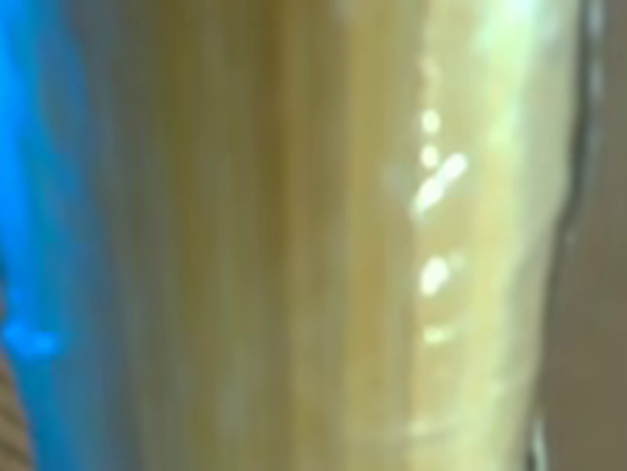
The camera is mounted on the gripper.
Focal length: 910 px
whats closer to the camera point (581, 422) or point (614, 263)
Tell me briefly. That would be point (614, 263).
I need the actual distance from point (583, 132) to point (558, 374), not the on-screen one. Tell me briefly. The distance is about 10.9 centimetres.
Would you say point (558, 374) sits under 18 centimetres away from the camera? Yes or no? no
From this vantage point, how far off is point (608, 93)? Tell me briefly. Depth: 20.9 centimetres.
the camera and point (586, 335) less than 20 centimetres apart? Yes or no? no
Compared with point (603, 438), is point (583, 132) farther from the camera? Yes or no? no
